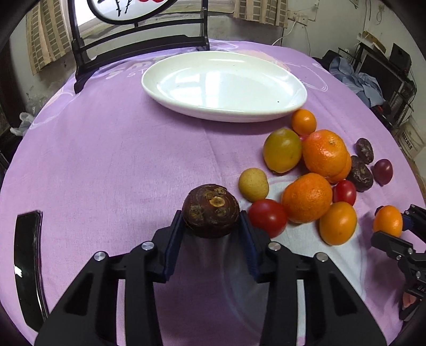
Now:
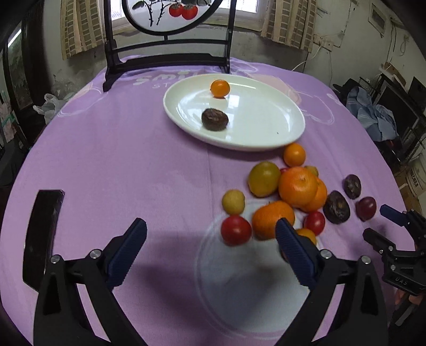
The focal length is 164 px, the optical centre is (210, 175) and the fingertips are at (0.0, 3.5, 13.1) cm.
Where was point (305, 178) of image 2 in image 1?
[334, 142]
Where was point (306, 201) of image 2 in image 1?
[340, 167]
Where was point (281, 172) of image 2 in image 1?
[301, 139]
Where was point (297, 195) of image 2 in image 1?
[330, 163]
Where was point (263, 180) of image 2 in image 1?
[286, 151]
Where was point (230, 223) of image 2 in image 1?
[259, 210]
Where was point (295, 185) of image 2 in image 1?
[327, 150]
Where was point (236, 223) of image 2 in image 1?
[268, 209]
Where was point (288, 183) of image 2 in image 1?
[317, 150]
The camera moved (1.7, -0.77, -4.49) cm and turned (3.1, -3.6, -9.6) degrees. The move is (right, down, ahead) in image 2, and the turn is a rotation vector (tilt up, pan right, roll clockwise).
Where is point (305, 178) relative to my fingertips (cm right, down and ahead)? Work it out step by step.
In image 1: (334, 142)
Lens distortion: too large to triangulate
Depth by eye ≈ 14.6 cm
Right of the camera ≈ 9.6 cm
Down from the camera ≈ 0.4 cm
Offset = (right, down, depth) − fingertips = (9.6, 0.4, 14.6) − (0.0, 3.5, 13.1) = (9.6, -3.1, 1.5) cm
Between the fingers? no
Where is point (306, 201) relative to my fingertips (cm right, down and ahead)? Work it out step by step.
In image 1: (340, 167)
Lens distortion: too large to triangulate
Depth by eye ≈ 14.6 cm
Right of the camera ≈ 9.8 cm
Down from the camera ≈ 2.6 cm
Offset = (right, down, depth) − fingertips = (9.8, 2.6, 14.6) − (0.0, 3.5, 13.1) = (9.8, -0.9, 1.5) cm
Between the fingers? no
